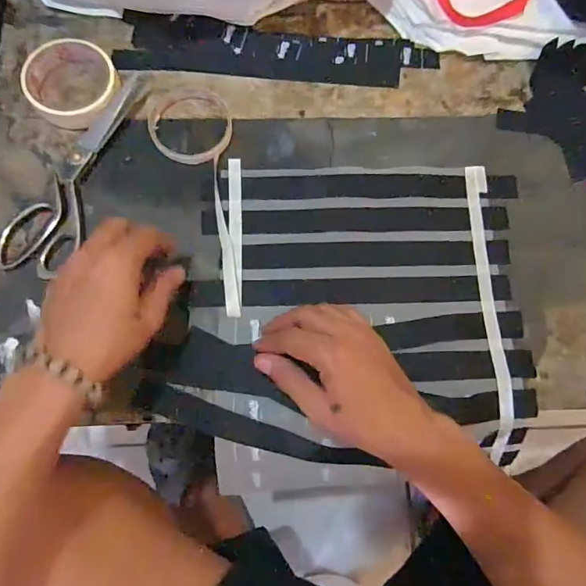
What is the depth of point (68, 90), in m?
0.46
